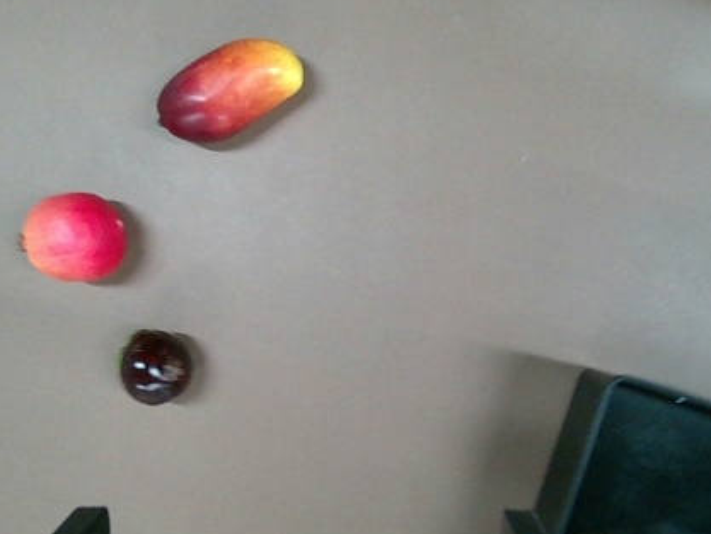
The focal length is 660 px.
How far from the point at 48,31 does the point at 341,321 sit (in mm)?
365

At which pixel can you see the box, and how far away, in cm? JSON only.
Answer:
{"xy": [648, 459], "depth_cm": 54.1}

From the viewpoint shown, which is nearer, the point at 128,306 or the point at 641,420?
the point at 641,420

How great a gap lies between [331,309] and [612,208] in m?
0.247

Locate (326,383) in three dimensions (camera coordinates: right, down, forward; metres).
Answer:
(-0.025, 0.100, 0.566)

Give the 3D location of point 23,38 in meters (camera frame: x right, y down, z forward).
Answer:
(-0.296, -0.203, 0.589)

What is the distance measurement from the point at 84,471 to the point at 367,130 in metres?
0.395

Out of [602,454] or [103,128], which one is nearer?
[602,454]

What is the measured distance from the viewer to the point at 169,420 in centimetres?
57.9

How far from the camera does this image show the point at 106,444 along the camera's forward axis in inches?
23.01

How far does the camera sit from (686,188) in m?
0.541

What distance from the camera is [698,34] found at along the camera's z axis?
0.541 meters

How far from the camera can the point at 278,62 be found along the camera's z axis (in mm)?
523

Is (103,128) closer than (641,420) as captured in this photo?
No

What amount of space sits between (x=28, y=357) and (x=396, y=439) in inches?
13.38

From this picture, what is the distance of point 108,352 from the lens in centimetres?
58.4

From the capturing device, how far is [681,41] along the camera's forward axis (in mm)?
542

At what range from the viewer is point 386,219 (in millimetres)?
561
